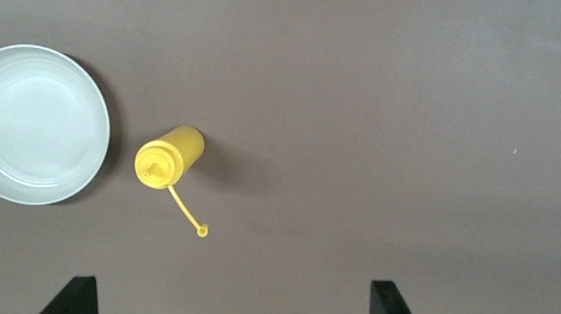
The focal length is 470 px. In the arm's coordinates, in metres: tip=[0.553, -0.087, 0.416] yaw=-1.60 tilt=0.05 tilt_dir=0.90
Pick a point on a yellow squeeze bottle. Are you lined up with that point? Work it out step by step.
Yellow squeeze bottle: at (165, 158)
Spot straight below the gripper: (269, 140)
Error right in the picture ≈ -0.094 m
Error up in the picture ≈ 0.002 m
Picture right, in the arm's axes = (cos(yaw), sin(yaw)) = (cos(-1.60), sin(-1.60)) = (-0.029, -1.000)
Picture up, in the arm's axes = (-sin(yaw), cos(yaw)) = (1.000, -0.029)
Move = error right × picture right + error up × picture up = -0.094 × (-0.029, -1.000) + 0.002 × (1.000, -0.029) = (0.005, 0.094) m
Goal = tip + move = (0.553, -0.087) + (0.005, 0.094) = (0.558, 0.007) m
Length of the move = √(0.005² + 0.094²) = 0.094 m
Lined up (within 0.02 m)? 0.094 ≥ 0.02, so no
